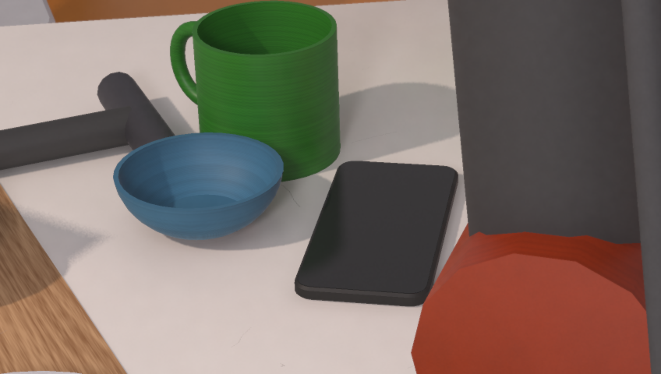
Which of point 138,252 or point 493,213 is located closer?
point 493,213

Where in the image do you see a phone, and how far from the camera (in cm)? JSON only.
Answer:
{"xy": [379, 234], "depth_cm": 97.4}

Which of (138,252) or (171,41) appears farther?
(171,41)

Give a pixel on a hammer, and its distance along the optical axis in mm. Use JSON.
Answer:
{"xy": [90, 129], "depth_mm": 1076}

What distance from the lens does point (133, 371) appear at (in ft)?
2.868

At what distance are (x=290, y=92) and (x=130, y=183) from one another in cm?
10.9

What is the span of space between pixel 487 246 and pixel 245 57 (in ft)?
1.398

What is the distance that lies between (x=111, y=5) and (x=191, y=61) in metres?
1.984

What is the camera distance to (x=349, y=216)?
3.262 feet

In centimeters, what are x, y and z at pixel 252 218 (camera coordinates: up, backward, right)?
(-1.8, -97.7, -4.4)

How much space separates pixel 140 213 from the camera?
3.176ft

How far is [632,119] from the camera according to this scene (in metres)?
0.484

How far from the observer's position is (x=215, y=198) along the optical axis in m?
1.028

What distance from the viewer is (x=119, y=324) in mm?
914

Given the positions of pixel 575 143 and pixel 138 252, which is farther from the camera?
pixel 138 252

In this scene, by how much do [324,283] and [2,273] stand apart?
0.601 ft

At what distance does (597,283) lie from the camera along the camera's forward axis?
1.939ft

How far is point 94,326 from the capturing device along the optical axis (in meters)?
0.911

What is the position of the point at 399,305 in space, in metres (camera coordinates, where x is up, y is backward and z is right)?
(-0.063, -0.920, 0.037)
